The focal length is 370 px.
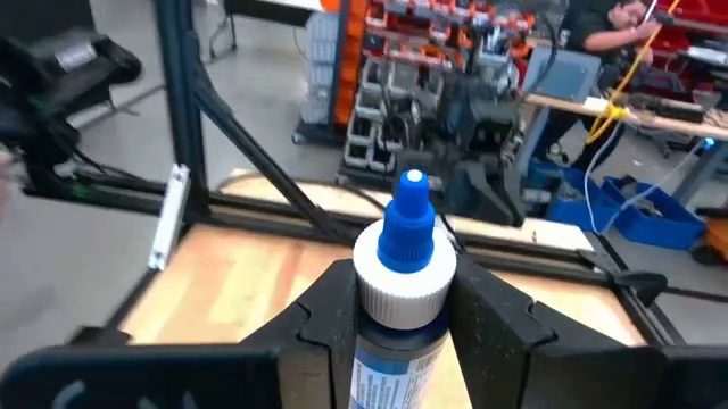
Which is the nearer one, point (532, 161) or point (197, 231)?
point (197, 231)

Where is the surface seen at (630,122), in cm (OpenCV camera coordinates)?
(138.8, -45.2, 193.0)

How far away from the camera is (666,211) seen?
242.6 centimetres

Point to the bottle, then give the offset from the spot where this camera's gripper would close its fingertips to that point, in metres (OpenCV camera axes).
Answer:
(400, 273), offset (-0.002, -0.002, -0.017)

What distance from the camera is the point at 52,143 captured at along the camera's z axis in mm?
556

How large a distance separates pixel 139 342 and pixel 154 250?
142 mm

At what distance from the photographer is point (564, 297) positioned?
59.9 cm

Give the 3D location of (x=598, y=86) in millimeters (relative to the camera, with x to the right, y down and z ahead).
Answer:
(1292, -674, 2043)

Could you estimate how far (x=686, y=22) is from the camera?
3.163 m

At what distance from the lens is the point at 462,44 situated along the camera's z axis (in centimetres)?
193.6

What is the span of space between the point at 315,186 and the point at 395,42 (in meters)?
1.525

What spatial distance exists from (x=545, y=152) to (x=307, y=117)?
5.455 feet

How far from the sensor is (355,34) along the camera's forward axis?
2166 millimetres

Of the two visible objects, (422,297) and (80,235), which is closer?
(422,297)

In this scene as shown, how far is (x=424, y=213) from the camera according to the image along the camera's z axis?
8.8 cm

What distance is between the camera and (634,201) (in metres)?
2.424

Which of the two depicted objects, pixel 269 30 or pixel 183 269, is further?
pixel 269 30

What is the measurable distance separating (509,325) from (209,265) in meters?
0.537
